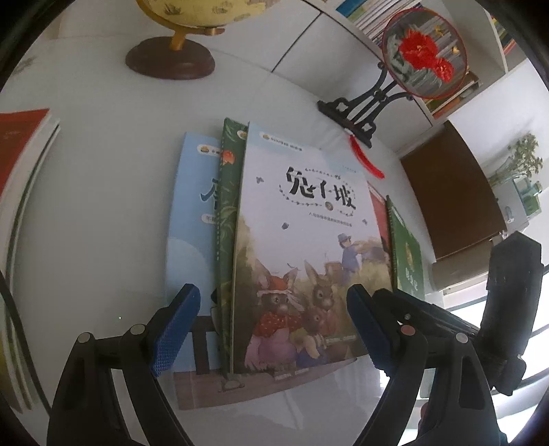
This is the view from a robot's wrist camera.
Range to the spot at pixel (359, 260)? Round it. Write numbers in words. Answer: seven inches
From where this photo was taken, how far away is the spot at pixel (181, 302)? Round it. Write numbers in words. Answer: four inches
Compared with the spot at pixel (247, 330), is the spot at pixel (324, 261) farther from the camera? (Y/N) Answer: Y
